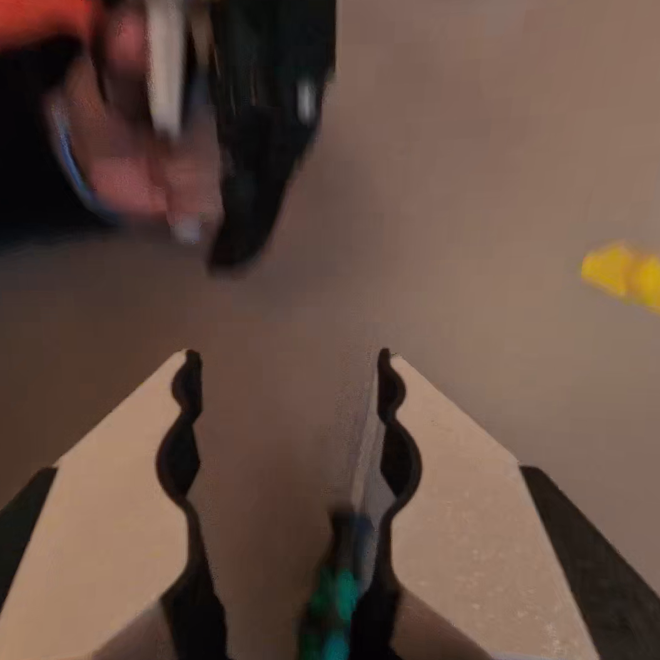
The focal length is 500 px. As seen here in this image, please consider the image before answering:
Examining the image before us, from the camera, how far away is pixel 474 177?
0.324 metres

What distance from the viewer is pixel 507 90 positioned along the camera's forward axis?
1.238 feet

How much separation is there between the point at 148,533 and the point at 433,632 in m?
0.044

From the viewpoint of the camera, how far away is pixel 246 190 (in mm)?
177

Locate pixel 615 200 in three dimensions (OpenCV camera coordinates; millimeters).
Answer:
(148, -64, 292)

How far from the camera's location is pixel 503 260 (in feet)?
0.911

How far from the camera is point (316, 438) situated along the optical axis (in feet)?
0.739

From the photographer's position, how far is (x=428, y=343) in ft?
0.821

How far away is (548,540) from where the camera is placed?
76 mm

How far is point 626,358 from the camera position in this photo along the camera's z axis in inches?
8.94

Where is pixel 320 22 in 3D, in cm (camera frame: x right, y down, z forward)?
(-0.4, -7.8, 14.7)

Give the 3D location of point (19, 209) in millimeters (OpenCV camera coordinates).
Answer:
(-205, -76, 333)

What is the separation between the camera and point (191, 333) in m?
0.282
